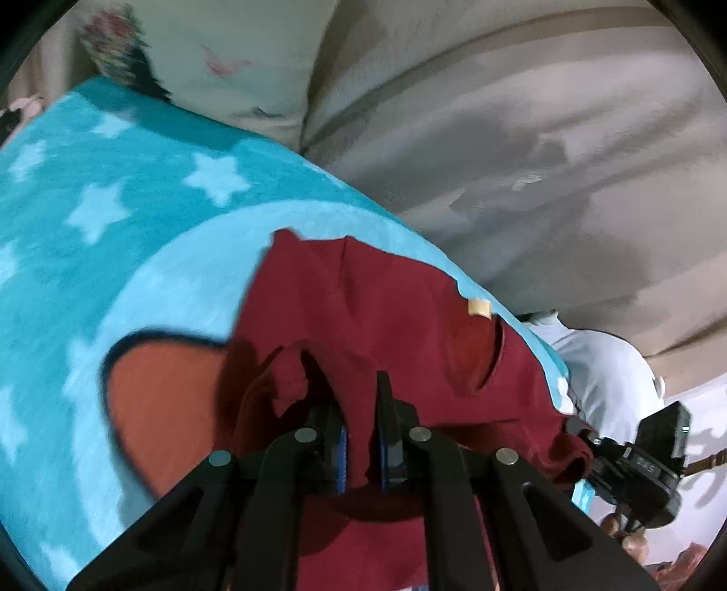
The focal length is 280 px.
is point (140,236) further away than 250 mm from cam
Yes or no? No.
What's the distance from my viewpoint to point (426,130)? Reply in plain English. About 239 mm.
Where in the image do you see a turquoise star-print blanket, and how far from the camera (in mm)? (136,218), 151 mm
